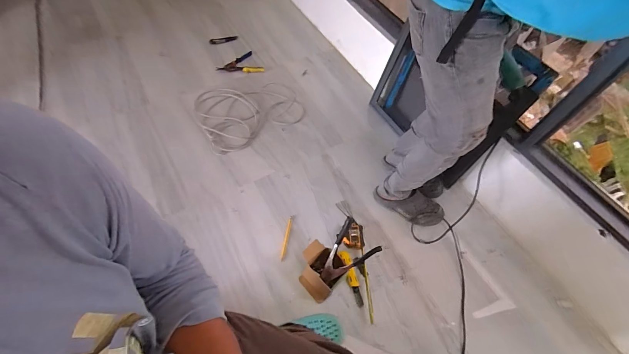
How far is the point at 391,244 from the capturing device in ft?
3.893

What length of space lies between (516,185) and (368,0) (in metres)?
1.144

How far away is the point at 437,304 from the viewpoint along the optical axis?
1079mm

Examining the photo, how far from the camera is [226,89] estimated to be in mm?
1574

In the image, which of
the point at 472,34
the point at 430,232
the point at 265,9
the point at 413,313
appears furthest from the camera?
the point at 265,9

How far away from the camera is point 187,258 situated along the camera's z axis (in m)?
0.381

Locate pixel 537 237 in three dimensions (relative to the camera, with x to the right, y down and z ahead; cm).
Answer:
(81.5, 22.2, 112.4)

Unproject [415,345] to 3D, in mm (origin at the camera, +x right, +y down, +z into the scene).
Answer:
(328, 546, 995)

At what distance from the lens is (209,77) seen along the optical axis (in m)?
1.607

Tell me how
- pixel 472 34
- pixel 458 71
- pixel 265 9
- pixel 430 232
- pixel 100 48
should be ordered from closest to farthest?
pixel 472 34, pixel 458 71, pixel 430 232, pixel 100 48, pixel 265 9

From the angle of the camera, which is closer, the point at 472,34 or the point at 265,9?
the point at 472,34

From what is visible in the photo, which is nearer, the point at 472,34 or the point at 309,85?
the point at 472,34

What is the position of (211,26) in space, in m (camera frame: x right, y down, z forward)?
(-0.702, -1.023, 2.089)

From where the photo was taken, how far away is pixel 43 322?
0.621ft

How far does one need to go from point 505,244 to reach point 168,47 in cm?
192.0

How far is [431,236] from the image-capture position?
1190 millimetres

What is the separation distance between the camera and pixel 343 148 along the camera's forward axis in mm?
1436

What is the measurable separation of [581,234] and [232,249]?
1.191 metres

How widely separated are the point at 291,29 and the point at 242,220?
4.578ft

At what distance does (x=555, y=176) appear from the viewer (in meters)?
1.067

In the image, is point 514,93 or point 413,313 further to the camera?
point 413,313

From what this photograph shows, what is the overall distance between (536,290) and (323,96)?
1.258 m

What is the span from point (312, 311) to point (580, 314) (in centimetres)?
94.5
